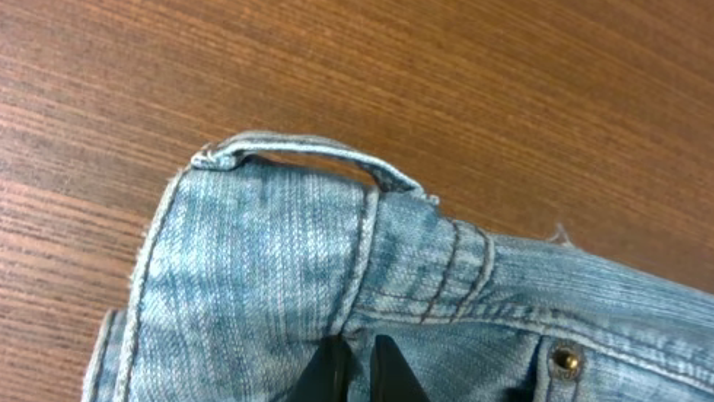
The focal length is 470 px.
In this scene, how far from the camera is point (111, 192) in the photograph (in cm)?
13.8

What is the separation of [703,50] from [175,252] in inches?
9.82

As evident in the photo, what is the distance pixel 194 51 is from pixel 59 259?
7.5 cm

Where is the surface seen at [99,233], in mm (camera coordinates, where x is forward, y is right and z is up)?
(135, -73, -9)

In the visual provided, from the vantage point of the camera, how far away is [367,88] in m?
0.169

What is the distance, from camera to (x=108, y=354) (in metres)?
0.126

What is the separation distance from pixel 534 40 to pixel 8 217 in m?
0.195

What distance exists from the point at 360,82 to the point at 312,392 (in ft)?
0.397

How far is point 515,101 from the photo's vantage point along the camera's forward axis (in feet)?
0.605

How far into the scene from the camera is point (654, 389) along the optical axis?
0.537 ft

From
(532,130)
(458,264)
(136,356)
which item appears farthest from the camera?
(532,130)

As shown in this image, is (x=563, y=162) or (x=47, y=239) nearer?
(x=47, y=239)

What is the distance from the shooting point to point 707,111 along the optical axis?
21.3cm

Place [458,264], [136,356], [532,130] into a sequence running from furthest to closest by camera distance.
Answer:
[532,130] → [458,264] → [136,356]

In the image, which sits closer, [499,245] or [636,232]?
[499,245]

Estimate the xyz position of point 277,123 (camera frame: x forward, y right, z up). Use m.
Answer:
(0.157, -0.026, 0.026)

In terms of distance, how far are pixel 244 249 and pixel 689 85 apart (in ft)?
0.703

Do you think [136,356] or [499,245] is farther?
[499,245]

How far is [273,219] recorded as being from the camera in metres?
0.127

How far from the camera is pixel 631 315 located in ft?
0.539

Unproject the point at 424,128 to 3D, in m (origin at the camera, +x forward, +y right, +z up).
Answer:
(0.171, 0.025, 0.026)

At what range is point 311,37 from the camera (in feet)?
0.547

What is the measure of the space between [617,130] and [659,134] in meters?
0.023
